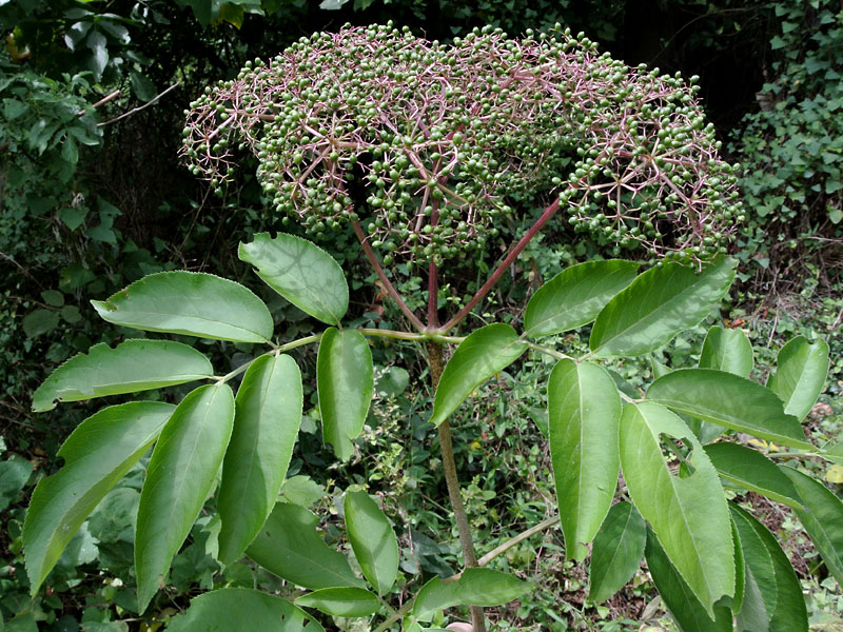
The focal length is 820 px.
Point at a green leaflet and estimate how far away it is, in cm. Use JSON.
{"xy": [179, 481], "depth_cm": 36.1}
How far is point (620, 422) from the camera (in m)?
0.368
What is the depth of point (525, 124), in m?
0.431
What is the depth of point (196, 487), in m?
0.358
